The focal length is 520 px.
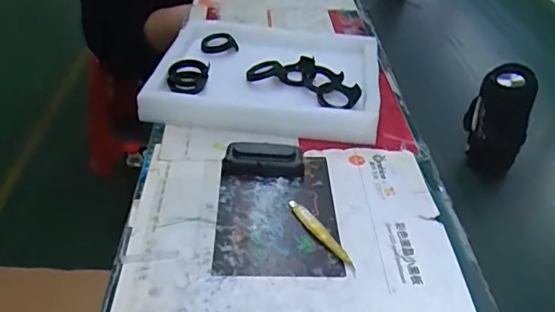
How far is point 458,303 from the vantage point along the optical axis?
531 mm

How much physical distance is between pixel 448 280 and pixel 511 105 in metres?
0.265

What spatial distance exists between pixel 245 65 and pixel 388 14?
518 mm

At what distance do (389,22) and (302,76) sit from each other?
0.446 metres

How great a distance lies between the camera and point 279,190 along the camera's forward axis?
26.64 inches

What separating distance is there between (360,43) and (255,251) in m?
0.522

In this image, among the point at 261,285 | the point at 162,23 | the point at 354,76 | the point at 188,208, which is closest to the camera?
the point at 261,285

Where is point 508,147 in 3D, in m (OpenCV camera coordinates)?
(0.314, -0.012, 0.705)

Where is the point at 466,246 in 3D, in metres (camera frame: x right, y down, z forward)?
(0.218, 0.105, 0.597)

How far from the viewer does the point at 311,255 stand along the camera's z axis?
583mm

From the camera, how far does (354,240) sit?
606mm

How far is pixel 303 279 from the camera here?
561mm

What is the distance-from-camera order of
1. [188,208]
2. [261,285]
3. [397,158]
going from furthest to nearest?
[397,158] → [188,208] → [261,285]

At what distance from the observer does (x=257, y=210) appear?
647 millimetres

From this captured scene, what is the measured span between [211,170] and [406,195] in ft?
0.842

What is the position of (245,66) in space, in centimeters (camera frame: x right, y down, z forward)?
(-5.4, -15.2, 88.1)

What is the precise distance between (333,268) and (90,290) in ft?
2.222

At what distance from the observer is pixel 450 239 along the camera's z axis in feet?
1.977

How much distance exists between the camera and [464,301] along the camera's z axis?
532 mm

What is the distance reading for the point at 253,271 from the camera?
0.567m

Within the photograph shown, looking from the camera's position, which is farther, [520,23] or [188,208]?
[520,23]

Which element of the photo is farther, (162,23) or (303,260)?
(162,23)

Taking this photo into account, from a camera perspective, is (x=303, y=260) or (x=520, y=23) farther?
(x=520, y=23)
